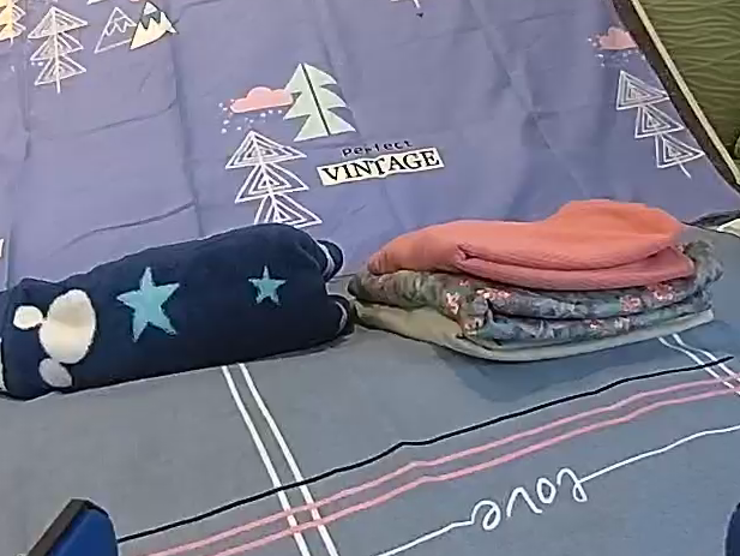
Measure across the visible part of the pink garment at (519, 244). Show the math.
Real size ~ 22.8 cm
Edge pixels: (385, 244), (675, 244)
Size in pixels = 675 - 385 = 290 px
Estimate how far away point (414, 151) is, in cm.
98.9
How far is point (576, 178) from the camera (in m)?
1.00
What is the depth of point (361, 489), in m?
0.40
